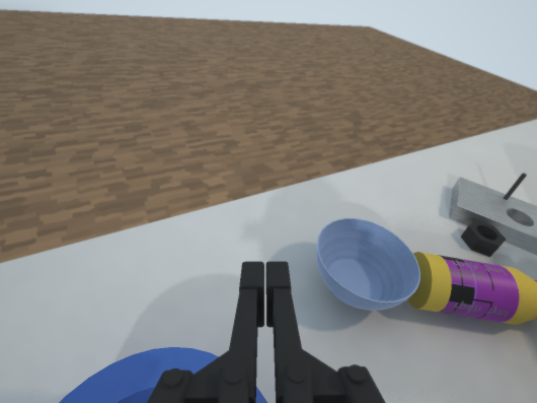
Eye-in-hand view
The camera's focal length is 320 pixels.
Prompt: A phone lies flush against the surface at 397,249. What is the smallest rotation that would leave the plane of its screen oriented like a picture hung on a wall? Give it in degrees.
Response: About 14°.

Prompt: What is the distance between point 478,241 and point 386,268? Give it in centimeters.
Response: About 12 cm.

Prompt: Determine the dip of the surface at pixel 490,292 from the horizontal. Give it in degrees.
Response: About 42°.

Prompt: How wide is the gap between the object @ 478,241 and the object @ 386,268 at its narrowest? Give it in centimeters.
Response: About 11 cm.

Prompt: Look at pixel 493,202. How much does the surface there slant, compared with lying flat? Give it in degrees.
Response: About 0°.

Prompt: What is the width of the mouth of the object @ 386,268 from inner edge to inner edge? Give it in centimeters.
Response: About 8 cm.

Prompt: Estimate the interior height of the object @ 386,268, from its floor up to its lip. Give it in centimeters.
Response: About 3 cm.

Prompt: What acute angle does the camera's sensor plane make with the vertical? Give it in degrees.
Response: About 41°.

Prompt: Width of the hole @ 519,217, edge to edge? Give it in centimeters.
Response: About 3 cm.

